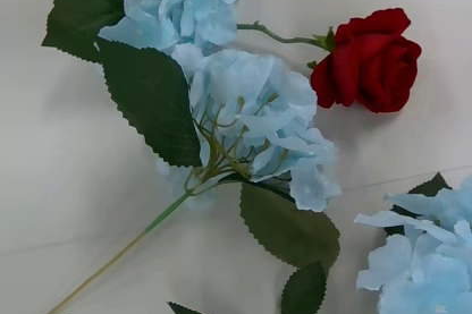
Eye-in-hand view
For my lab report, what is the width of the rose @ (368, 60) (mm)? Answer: 71 millimetres
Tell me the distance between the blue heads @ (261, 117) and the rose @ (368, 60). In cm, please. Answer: 9.5 centimetres
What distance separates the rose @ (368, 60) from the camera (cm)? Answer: 33.2 centimetres
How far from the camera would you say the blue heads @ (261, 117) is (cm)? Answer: 30.1 centimetres
